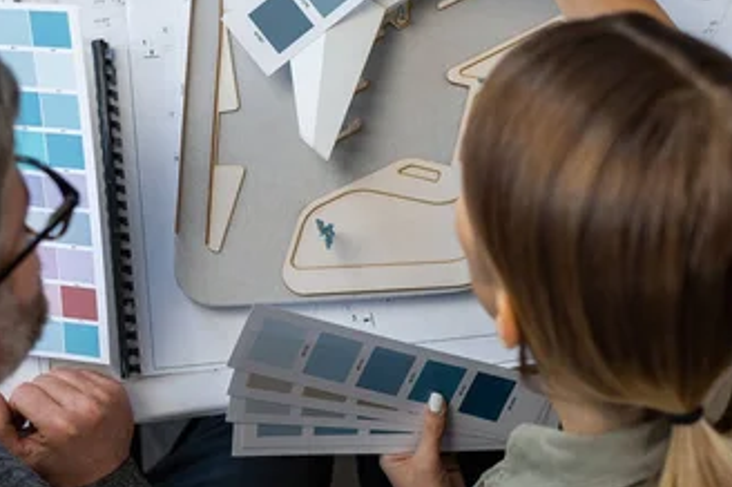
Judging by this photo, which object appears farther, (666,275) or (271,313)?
(271,313)

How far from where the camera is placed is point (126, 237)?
44.4 inches

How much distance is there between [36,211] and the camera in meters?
1.08

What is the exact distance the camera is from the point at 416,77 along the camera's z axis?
1.17 metres

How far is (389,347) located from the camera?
1.08 metres

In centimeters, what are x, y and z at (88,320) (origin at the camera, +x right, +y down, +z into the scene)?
(-27, 7, 108)

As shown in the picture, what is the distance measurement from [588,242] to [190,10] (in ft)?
2.03

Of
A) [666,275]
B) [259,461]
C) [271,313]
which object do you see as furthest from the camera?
[259,461]

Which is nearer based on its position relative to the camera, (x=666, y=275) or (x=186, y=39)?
(x=666, y=275)

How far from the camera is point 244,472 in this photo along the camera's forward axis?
1.26m

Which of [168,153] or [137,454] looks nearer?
[168,153]

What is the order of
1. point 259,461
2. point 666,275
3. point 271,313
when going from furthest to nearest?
point 259,461 → point 271,313 → point 666,275

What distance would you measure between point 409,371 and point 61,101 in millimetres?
428

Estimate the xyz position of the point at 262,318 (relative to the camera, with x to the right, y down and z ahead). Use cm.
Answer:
(-9, 7, 102)

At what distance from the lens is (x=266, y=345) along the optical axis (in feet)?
3.43

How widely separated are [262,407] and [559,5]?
50cm

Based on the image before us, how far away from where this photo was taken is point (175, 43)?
1177 mm

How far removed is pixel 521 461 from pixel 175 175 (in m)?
0.45

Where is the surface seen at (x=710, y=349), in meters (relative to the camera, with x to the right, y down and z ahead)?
(0.21, 0.07, 0.73)

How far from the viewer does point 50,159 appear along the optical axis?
3.53 feet

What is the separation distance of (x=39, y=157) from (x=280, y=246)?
0.25 metres

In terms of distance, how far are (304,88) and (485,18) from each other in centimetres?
21

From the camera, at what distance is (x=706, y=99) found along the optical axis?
0.70m
